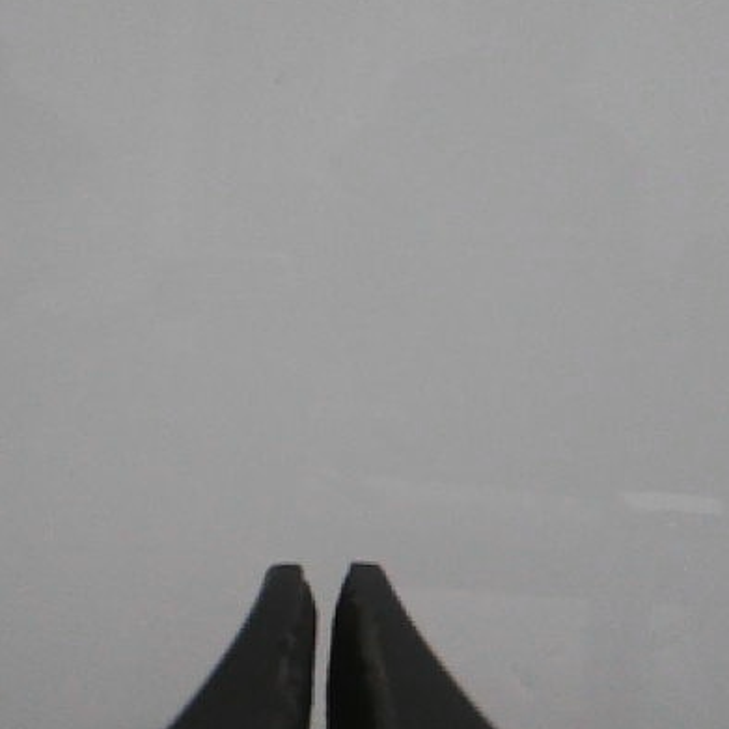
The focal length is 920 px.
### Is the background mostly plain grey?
Yes, it's mostly plain grey.

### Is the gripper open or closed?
The gripper is nearly closed, with just a narrow gap between its fingers.

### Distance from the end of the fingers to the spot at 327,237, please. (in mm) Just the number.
151

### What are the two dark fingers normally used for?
They are used for gripping and picking up objects.

